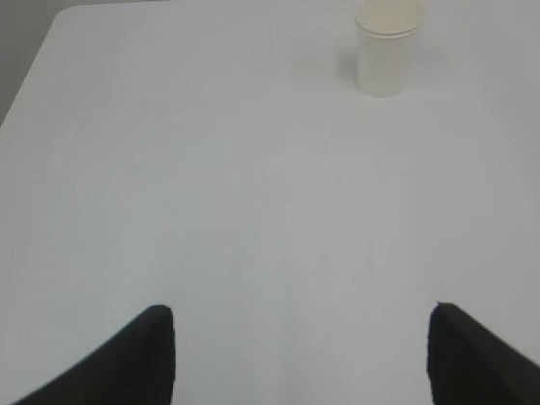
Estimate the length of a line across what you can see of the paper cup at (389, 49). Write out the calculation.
Physical span ≈ 5.8 cm
Edge pixels: (357, 49), (414, 49)
Span in the image = 414 − 357 = 57 px
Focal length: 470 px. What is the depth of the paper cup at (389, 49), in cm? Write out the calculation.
Distance = focal length × physical span ÷ span in the image = 470 × 5.8 ÷ 57 = 47.8 cm
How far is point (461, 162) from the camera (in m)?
0.46
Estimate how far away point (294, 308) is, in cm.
37.2
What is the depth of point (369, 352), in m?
0.35
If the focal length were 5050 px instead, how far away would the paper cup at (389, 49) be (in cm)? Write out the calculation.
Distance = focal length × physical span ÷ span in the image = 5050 × 5.8 ÷ 57 = 513.9 cm
